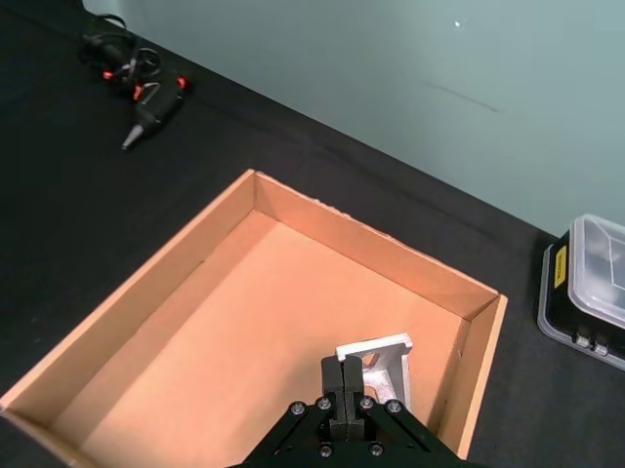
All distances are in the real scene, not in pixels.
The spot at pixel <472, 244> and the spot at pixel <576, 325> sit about 97 millimeters from each other.
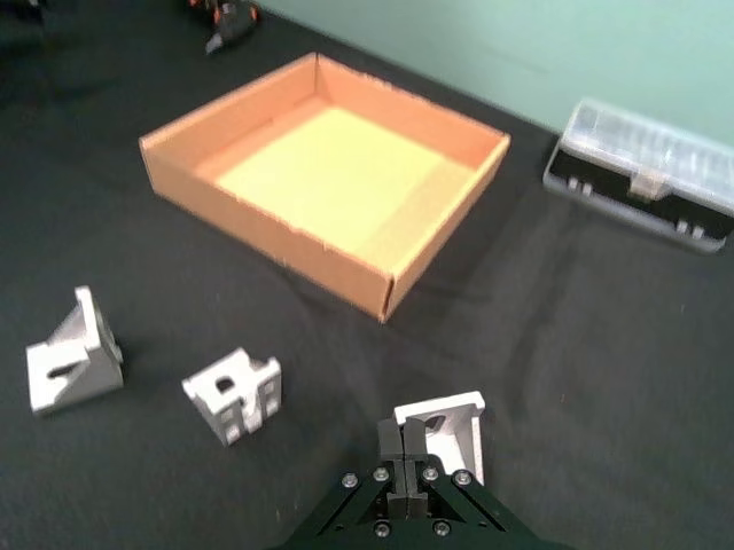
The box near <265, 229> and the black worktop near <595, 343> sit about 228 millimeters from each other.
